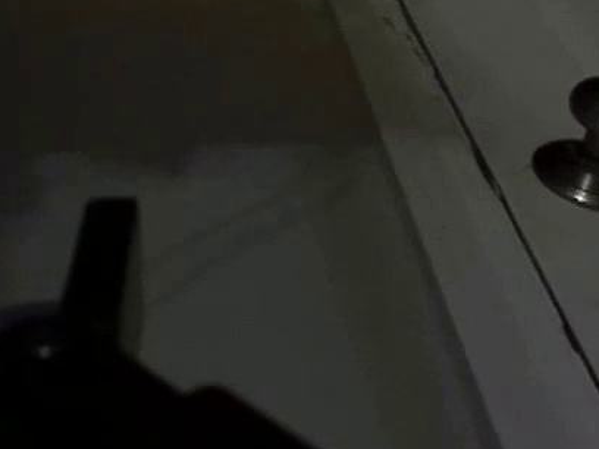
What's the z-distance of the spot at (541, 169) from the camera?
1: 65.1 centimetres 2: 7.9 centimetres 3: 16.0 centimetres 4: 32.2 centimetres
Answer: 1
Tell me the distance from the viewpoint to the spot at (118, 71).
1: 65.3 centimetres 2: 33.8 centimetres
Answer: 1
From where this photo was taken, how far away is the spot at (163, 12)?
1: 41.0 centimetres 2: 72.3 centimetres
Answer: 2
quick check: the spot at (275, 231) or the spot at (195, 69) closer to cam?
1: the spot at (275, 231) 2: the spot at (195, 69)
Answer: 1
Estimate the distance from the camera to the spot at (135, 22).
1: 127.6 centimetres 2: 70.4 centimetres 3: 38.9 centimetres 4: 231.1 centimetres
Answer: 2
